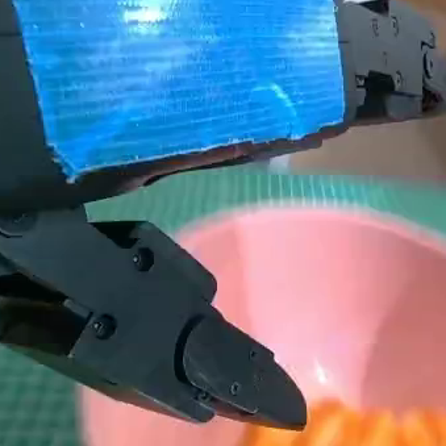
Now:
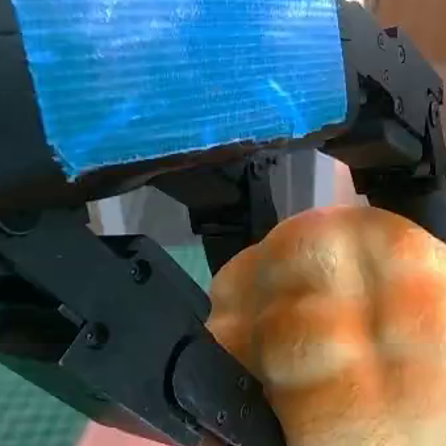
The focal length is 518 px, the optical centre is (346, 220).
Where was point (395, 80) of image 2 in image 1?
moved
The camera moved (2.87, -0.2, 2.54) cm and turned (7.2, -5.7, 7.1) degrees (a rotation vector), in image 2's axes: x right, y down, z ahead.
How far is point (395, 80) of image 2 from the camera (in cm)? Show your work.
Same point in image 1: it moved, so can't triangulate
Depth ≈ 12.5 cm
